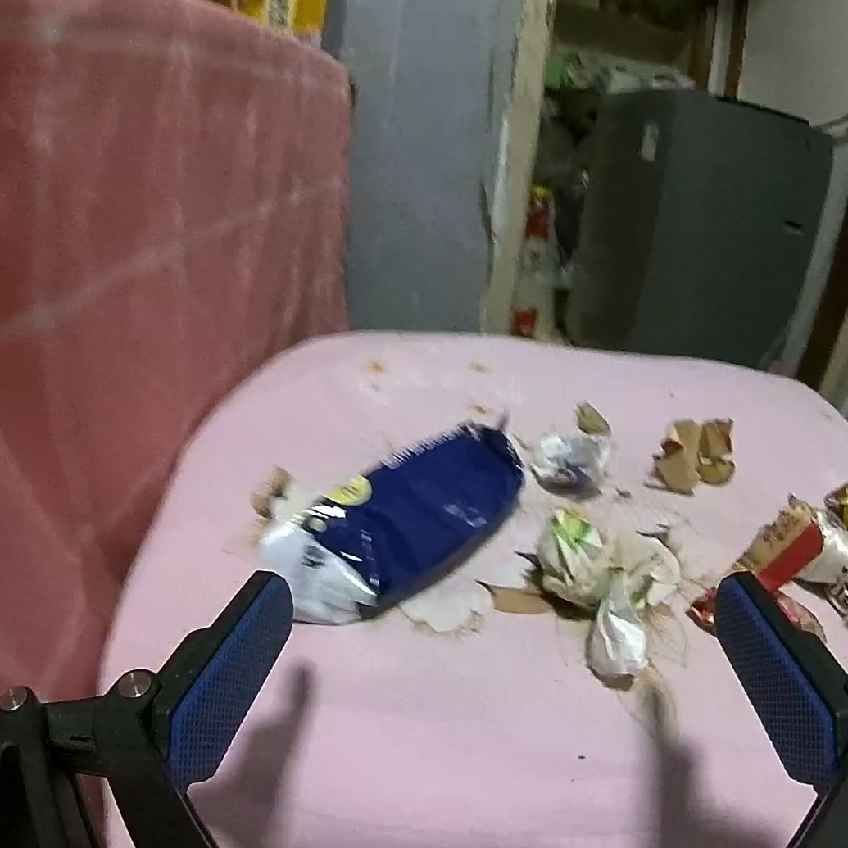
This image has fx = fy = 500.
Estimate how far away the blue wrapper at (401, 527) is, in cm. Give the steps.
True size ≈ 4.4 cm
Edges: (370, 471), (431, 581)
Size in pixels = sqrt((431 - 370)^2 + (581 - 471)^2) = 126 px
Distance = focal length * true size / size in pixels = 500 * 4.4 / 126 = 17.5 cm
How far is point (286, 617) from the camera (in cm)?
10.4
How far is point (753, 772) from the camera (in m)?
0.117
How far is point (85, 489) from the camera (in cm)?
16.3
